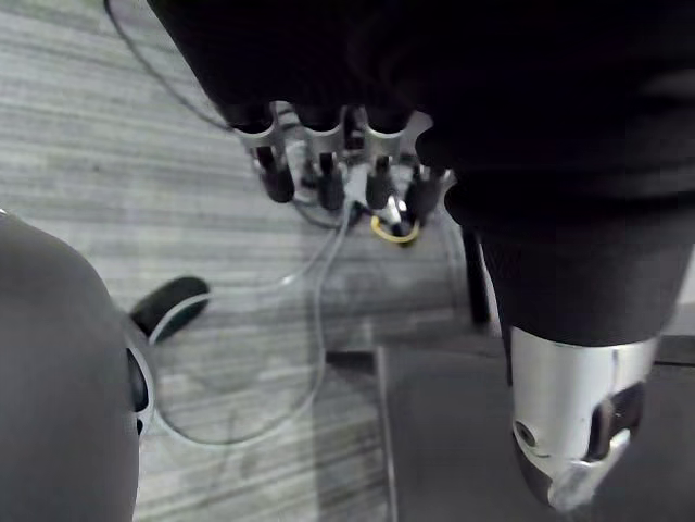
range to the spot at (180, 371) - 0.519 metres
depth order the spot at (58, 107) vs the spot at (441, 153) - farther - the spot at (58, 107)
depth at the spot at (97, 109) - 0.525 metres
